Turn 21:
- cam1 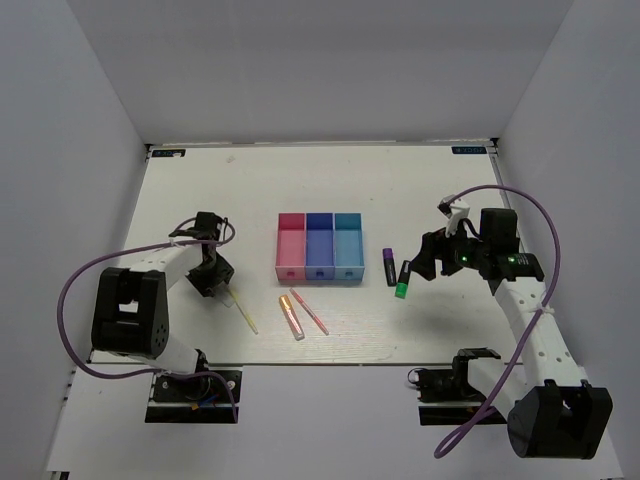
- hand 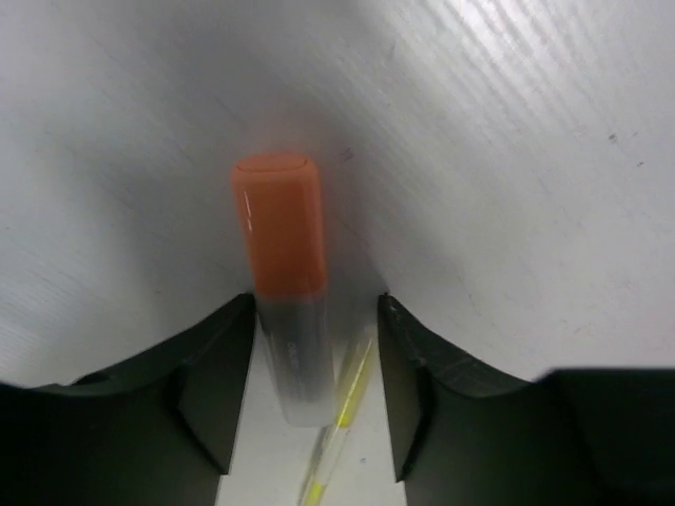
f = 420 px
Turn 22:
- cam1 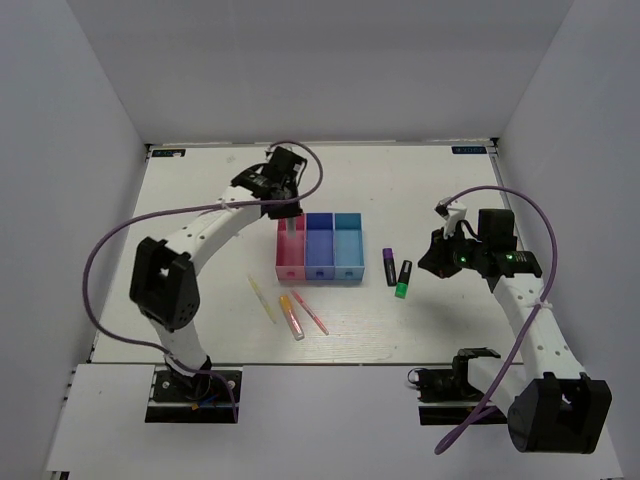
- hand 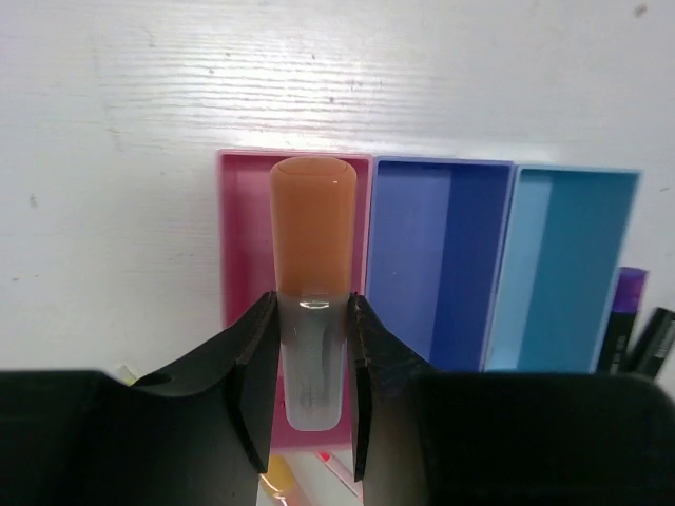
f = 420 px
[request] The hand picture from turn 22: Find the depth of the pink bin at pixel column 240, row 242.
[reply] 27.0 centimetres.
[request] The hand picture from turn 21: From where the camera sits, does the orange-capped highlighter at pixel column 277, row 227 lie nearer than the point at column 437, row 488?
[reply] Nope.
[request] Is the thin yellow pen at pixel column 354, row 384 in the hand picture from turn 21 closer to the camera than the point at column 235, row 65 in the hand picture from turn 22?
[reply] Yep.
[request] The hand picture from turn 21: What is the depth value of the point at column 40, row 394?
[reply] 4.3 centimetres.
